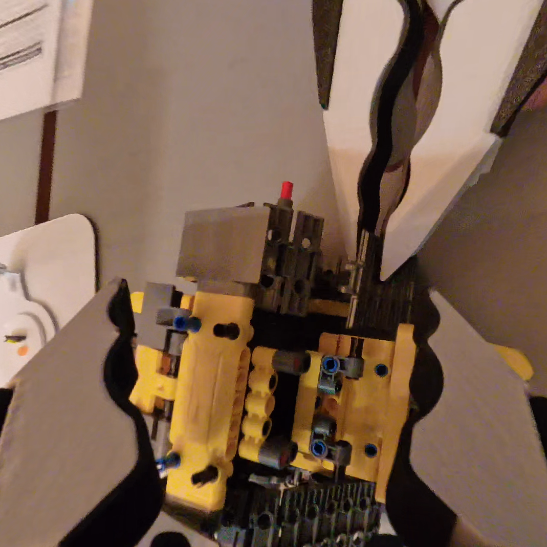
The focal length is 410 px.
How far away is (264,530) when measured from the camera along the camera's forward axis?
0.467 feet

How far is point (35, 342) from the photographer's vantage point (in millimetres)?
353

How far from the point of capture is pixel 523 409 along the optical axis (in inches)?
3.11

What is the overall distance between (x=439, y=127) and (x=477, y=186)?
10.3 centimetres

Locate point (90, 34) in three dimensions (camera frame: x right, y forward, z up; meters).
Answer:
(-0.166, 0.412, 0.210)

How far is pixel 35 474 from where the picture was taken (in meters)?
0.067

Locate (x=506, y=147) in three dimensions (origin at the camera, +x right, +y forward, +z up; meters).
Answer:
(0.124, 0.227, 0.064)

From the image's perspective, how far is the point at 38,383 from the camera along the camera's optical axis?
8.7 cm

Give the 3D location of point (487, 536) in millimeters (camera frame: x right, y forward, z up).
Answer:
(32, 56, -40)

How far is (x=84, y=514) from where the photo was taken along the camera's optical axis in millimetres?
59

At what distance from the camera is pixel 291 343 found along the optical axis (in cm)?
15.8

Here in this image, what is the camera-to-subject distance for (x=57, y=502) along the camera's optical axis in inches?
2.44

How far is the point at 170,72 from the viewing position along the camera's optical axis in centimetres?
35.5
